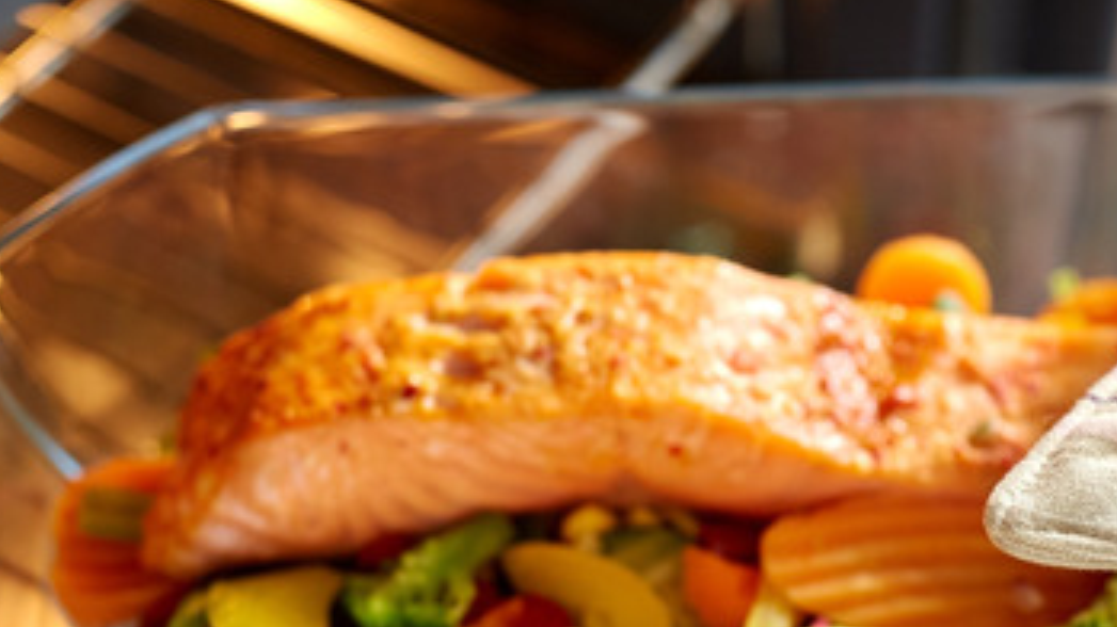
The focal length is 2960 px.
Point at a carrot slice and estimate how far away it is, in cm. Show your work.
Pixel: (916, 571)
Edges: (766, 545), (1089, 603)
Size in the image = √((1089 − 766)² + (603 − 545)²) = 328 px
Physical size ≈ 5.5 cm
Distance = focal length × physical size ÷ size in the image = 2960 × 5.5 ÷ 328 = 49.6 cm
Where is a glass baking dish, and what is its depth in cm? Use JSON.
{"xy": [478, 196], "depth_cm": 57.4}
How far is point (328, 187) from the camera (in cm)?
56.4
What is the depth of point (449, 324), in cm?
50.4
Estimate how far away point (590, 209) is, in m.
0.577
